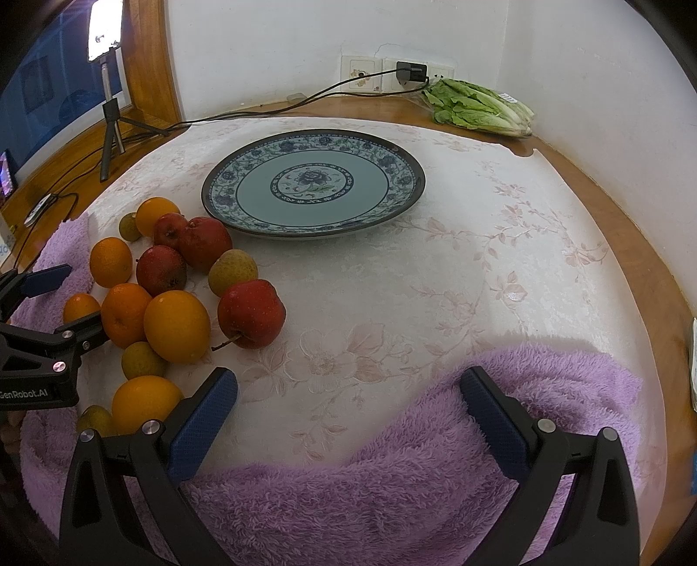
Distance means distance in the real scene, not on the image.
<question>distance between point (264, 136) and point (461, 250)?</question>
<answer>roughly 27.3 cm</answer>
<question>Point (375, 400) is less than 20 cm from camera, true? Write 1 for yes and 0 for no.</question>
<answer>1</answer>
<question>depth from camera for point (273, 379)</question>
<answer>The depth is 11.4 cm.</answer>
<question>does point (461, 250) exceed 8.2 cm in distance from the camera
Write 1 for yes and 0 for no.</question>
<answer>1</answer>
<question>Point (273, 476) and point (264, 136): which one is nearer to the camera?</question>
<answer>Should be point (273, 476).</answer>
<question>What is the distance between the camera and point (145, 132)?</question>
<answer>Its depth is about 34.6 cm.</answer>
